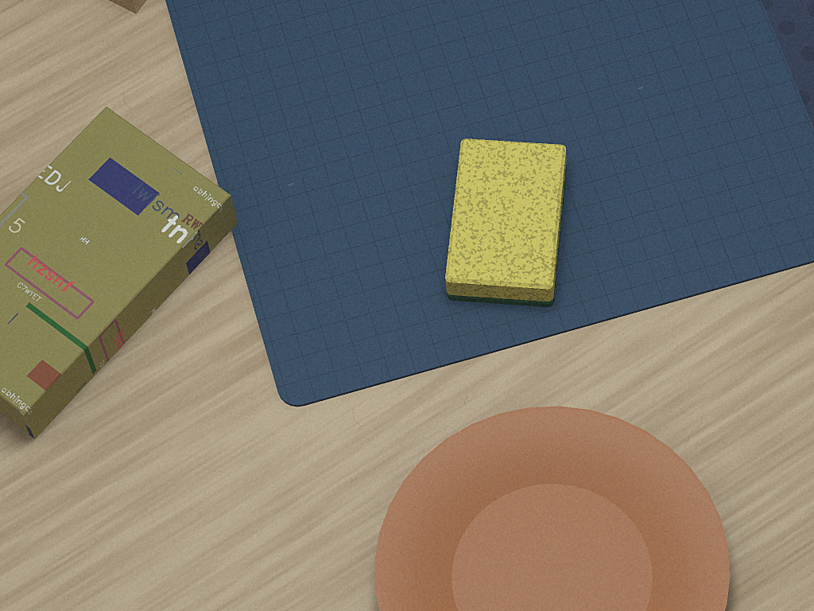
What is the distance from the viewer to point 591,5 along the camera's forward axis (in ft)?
5.643

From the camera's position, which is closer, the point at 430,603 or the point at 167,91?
the point at 430,603

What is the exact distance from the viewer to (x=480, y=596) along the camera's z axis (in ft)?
5.075

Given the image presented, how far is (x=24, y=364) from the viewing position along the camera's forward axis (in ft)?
5.222

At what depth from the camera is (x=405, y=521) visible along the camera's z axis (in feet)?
5.113

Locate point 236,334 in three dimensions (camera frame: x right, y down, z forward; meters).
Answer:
(-0.100, 0.017, 1.635)

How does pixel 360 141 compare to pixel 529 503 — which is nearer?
pixel 529 503

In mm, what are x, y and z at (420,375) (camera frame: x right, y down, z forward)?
(8, 41, 1615)

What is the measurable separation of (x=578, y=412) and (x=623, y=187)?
158mm

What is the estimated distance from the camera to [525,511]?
5.146 feet

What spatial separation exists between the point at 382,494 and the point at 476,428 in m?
0.065

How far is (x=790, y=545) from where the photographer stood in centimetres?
155.3

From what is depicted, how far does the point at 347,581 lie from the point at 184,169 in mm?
268

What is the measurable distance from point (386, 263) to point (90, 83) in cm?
22.7

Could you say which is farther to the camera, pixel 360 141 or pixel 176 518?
pixel 360 141

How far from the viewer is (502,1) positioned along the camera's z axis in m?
1.725

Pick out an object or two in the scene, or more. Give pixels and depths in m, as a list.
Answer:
- sponge [506,223]: 1.625 m

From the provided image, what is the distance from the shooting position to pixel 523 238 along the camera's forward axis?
63.76 inches
